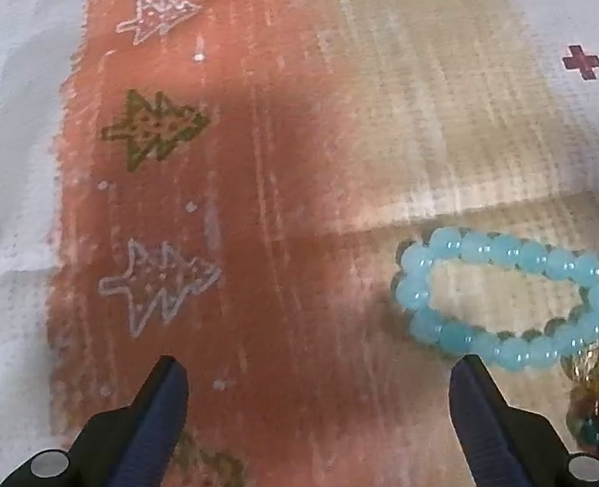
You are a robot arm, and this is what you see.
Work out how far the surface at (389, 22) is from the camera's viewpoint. 8.4 inches.
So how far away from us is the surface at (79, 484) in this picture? 2.8 inches.
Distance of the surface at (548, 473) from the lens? 2.8 inches.
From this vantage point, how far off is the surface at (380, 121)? 7.6 inches.
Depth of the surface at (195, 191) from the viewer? 7.3 inches.
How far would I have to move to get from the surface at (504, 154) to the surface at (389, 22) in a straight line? 3.2 inches.
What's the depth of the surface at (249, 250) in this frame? 7.0 inches.
